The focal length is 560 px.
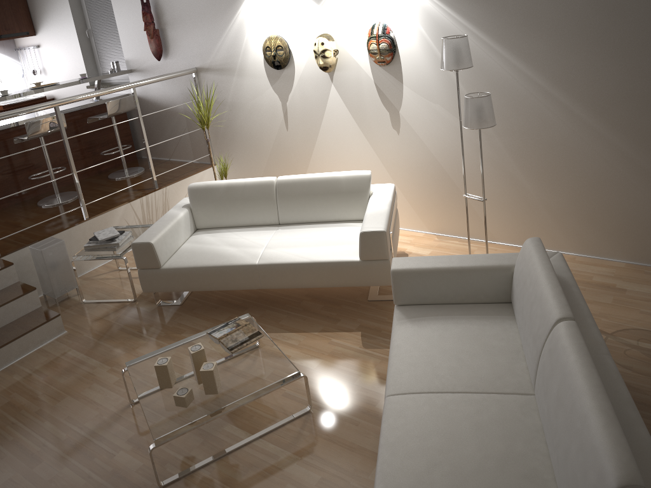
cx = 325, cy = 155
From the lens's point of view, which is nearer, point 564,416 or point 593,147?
point 564,416

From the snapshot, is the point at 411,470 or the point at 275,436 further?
the point at 275,436

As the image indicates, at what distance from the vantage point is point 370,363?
3.15 metres

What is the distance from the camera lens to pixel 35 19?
7.21 meters

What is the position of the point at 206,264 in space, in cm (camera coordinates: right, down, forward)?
(-81, 75, 379)

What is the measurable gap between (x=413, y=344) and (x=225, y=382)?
3.13ft

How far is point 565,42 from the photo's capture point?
3.61 metres

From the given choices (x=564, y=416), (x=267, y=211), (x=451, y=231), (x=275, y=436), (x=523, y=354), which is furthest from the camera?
(x=451, y=231)

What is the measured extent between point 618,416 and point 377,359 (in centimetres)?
155

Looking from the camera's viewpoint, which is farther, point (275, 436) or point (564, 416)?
point (275, 436)

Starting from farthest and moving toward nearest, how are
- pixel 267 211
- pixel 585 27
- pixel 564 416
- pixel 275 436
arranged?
pixel 267 211
pixel 585 27
pixel 275 436
pixel 564 416

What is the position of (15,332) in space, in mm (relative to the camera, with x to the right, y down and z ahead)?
(-2074, 1185, 3726)

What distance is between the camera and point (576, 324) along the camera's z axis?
205 centimetres

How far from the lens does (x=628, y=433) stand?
68.5 inches

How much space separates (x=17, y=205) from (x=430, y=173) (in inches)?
159

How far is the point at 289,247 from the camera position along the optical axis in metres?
3.83

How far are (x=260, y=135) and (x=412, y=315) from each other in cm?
301

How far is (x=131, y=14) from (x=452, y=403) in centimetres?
530

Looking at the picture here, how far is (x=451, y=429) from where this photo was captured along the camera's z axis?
2.08 m

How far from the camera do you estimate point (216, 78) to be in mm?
5596

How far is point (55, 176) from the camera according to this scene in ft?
19.3

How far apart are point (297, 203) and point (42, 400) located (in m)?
2.02

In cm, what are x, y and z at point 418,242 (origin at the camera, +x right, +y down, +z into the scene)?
(75, 71, 454)
